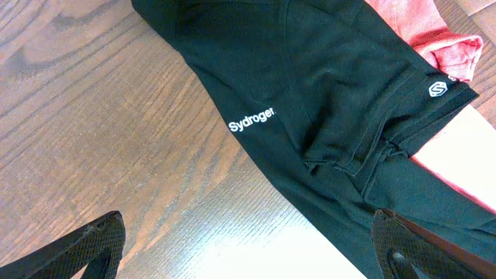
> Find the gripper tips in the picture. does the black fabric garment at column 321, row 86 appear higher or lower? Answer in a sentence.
The black fabric garment at column 321, row 86 is higher in the picture.
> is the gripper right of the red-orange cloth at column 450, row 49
No
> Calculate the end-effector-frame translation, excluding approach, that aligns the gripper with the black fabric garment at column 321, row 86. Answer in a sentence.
Move the gripper 0.088 m right and 0.004 m up.
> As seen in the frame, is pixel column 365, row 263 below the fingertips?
Yes.
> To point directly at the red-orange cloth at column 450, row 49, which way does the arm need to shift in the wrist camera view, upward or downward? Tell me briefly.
Up, as the camera sees it.
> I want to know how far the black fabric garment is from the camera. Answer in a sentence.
I'd estimate 0.296 m.
